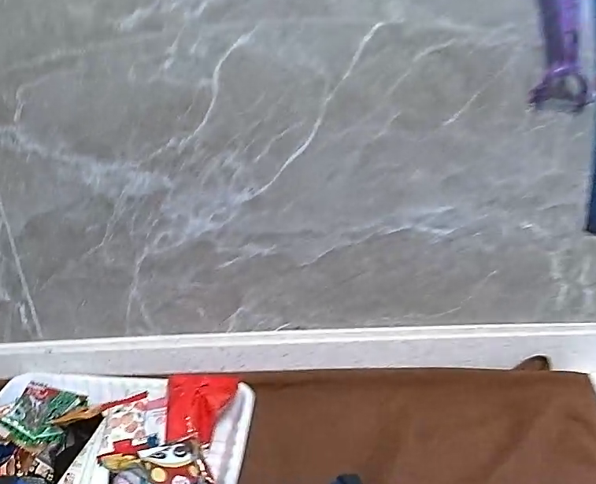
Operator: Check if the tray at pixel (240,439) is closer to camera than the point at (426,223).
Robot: yes
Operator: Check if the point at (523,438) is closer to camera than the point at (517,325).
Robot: yes
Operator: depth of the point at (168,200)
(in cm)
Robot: 42.9 cm
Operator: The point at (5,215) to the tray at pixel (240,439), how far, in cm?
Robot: 31.9 cm
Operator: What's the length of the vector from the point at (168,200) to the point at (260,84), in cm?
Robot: 13.6 cm
